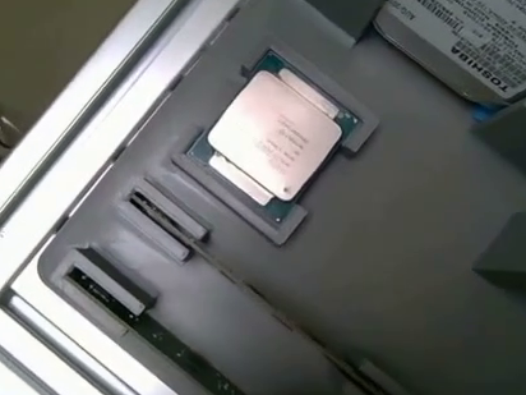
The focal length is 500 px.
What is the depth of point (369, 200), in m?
0.209
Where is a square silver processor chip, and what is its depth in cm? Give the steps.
Position in the image: (272, 133)
Edges: (232, 101), (318, 168)
Span in the image = sqrt((318 - 232)^2 + (168 - 101)^2) = 109 px
True span ≈ 4.3 cm
Distance from the camera = focal length * true span / span in the image = 500 * 4.3 / 109 = 19.7 cm
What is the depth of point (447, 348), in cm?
20.6
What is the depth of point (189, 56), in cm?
22.0
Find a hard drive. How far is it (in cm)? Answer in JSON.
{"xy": [510, 12], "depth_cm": 14.9}
